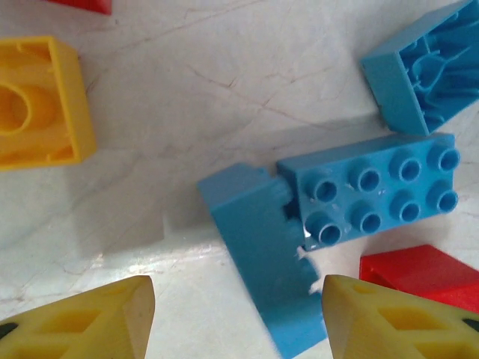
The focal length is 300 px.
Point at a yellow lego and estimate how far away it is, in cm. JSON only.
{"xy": [46, 123], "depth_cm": 8.2}
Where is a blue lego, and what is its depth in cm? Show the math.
Pixel: (423, 72)
Edges: (408, 27), (464, 107)
Apparent size = sqrt((464 - 408)**2 + (107 - 27)**2) = 98 px
Real size ~ 3.4 cm
Depth = focal length * real size / apparent size = 300 * 3.4 / 98 = 10.4 cm
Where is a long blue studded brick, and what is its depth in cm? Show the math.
Pixel: (363, 188)
Edges: (290, 206), (454, 168)
Apparent size = sqrt((454 - 290)**2 + (206 - 168)**2) = 168 px
Real size ~ 6.1 cm
Depth = focal length * real size / apparent size = 300 * 6.1 / 168 = 10.9 cm
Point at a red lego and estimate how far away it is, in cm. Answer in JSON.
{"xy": [421, 271], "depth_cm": 12.2}
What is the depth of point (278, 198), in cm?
8.5
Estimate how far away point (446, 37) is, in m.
0.100
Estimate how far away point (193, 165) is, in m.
0.109
